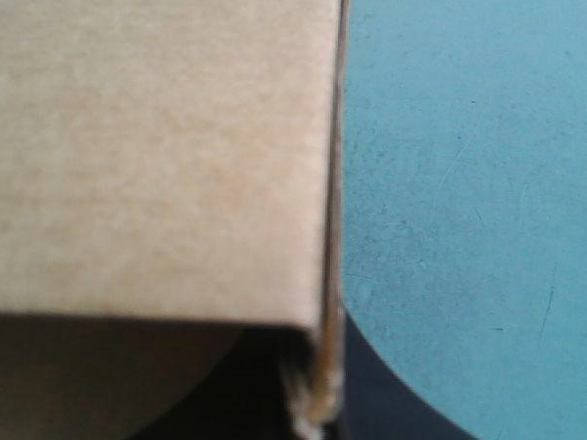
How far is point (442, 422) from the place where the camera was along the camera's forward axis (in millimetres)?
68

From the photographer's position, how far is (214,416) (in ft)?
0.229

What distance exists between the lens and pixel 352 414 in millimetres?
73

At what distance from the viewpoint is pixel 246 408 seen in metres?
0.073

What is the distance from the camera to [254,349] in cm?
9.1

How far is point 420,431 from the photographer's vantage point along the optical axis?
6.7cm
